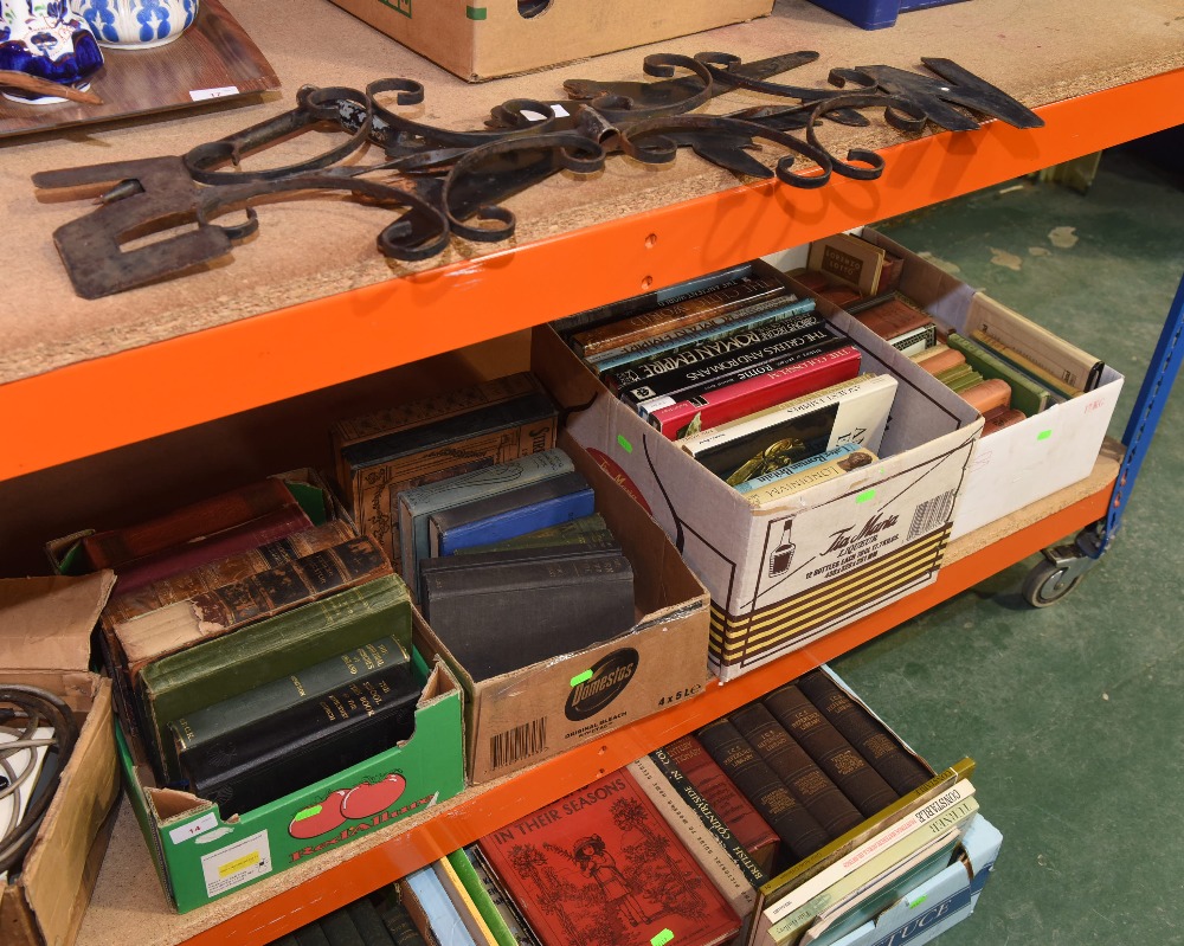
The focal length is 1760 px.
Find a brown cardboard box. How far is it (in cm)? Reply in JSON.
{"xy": [598, 669], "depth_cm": 166.9}
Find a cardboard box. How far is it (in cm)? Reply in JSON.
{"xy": [821, 520], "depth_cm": 174.2}
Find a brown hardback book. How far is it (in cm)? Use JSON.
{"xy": [249, 600], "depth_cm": 160.7}
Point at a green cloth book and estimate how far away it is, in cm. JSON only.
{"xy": [266, 655], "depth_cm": 156.9}
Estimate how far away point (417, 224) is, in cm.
141.4
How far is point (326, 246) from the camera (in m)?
1.40
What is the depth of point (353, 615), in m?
1.60
